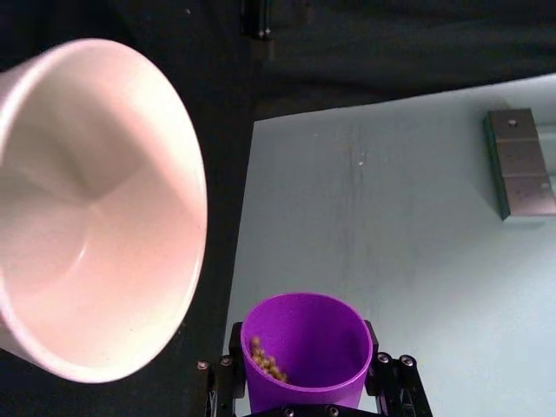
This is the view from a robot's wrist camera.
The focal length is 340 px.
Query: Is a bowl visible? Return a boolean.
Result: true
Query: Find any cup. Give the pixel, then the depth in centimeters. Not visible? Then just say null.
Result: (306, 352), 17cm
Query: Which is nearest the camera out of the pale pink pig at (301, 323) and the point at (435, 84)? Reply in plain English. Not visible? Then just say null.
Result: null
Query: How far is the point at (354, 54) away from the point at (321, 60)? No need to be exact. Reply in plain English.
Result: ~8cm
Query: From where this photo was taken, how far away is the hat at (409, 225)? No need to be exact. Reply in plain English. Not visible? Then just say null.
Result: null
